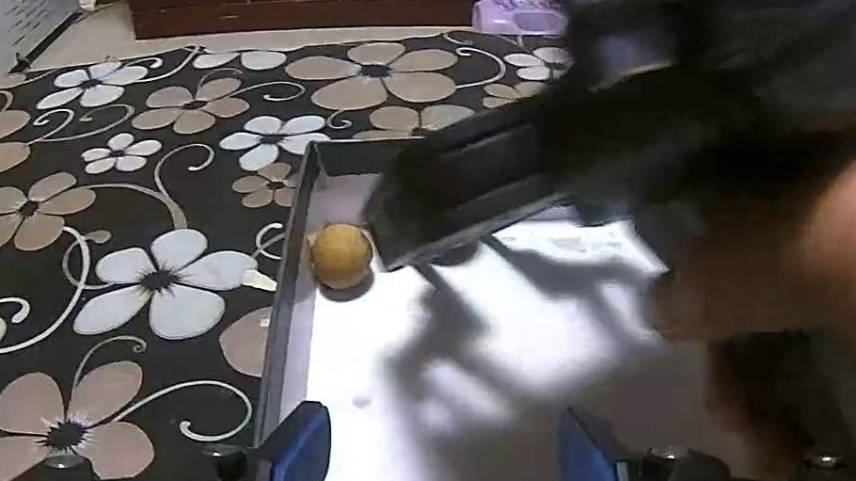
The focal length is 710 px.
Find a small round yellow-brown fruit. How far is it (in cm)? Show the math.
Location: (340, 252)
Endpoints: (335, 289), (346, 223)
Size in the image = √((346 − 335)² + (289 − 223)²) = 67 px
Actual size ≈ 2.5 cm
Depth = focal length × actual size / size in the image = 710 × 2.5 / 67 = 26.5 cm
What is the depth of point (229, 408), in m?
0.224
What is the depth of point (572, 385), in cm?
23.3
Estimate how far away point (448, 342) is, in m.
0.248
